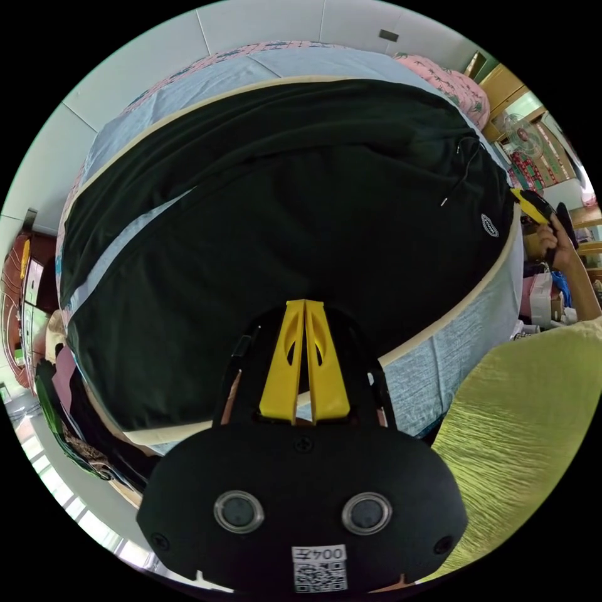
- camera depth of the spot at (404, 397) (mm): 396
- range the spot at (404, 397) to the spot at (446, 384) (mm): 157
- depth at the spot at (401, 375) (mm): 393
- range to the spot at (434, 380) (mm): 399
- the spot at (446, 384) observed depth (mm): 400
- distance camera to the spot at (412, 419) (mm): 398
